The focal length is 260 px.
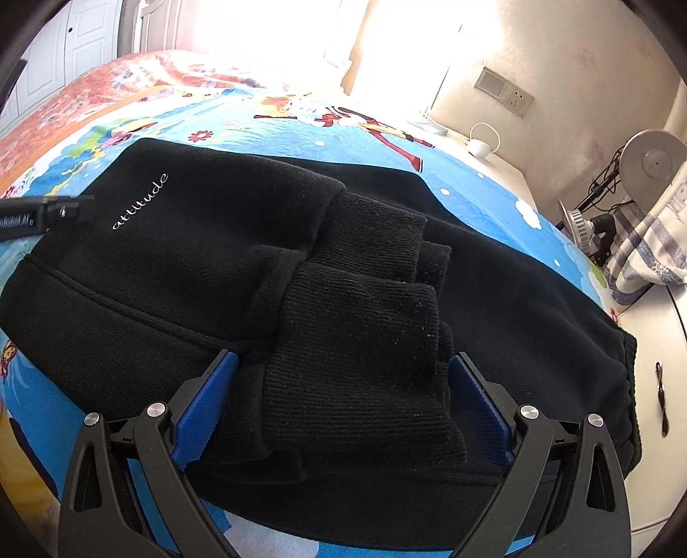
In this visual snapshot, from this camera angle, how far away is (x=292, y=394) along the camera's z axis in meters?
0.09

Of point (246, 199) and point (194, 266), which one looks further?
point (246, 199)

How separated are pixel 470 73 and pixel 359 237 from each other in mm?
779

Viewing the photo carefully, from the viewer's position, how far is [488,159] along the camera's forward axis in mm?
581

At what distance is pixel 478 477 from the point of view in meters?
0.11

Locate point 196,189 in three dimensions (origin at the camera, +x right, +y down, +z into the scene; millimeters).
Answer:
(-104, -66, 154)

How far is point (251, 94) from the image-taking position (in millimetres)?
402

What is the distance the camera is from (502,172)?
54.9 centimetres

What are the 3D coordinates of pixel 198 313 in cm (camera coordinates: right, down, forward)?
(-7.3, 1.4, 11.6)

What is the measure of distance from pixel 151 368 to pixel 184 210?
0.10 metres

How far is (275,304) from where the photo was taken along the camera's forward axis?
109 millimetres

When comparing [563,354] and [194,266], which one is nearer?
[194,266]

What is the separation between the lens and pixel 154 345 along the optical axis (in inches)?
4.01

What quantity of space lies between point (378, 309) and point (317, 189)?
83 mm

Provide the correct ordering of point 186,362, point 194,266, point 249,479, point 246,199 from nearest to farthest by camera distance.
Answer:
1. point 249,479
2. point 186,362
3. point 194,266
4. point 246,199

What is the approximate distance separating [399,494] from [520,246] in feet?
0.98

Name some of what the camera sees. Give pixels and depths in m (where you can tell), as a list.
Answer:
- striped cloth (661, 241)
- white cabinet (653, 386)
- pants (193, 266): 0.126 m

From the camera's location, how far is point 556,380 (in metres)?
0.15
